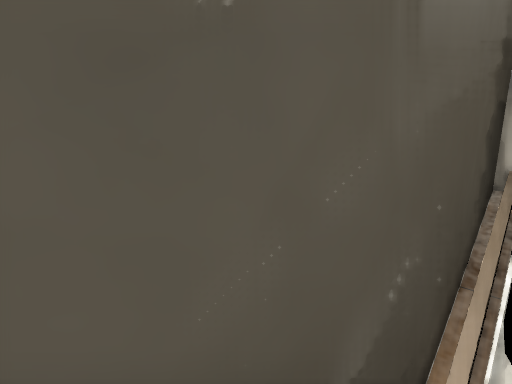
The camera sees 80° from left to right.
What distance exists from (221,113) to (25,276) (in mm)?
80

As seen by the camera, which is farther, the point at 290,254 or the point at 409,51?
the point at 409,51

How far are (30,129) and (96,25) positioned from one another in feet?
0.107

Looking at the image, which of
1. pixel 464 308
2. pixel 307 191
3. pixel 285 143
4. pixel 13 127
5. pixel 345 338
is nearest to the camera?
pixel 13 127

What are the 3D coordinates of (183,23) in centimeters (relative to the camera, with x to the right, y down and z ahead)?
(-2.4, -5.6, 10.0)

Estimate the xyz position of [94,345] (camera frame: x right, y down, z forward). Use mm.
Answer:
(-50, 48, 95)

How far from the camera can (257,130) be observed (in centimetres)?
13.4

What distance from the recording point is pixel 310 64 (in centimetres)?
15.6

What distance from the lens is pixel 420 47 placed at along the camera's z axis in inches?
11.08

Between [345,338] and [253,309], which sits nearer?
[253,309]

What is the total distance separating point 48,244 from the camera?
81 mm

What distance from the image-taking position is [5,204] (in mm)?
73

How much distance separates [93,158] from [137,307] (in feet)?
0.172

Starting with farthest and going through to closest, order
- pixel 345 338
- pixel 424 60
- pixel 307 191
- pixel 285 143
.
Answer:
pixel 424 60 → pixel 345 338 → pixel 307 191 → pixel 285 143

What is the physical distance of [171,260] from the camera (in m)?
0.111

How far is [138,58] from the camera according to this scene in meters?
0.091

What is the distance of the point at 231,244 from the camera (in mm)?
133

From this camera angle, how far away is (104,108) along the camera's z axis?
8.6 cm

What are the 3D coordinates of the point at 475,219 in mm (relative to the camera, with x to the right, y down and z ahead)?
(641, 80, 884)

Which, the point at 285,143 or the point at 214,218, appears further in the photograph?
the point at 285,143

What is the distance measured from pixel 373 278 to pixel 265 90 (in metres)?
0.223

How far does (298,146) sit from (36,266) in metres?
0.122

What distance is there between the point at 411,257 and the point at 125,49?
0.395m
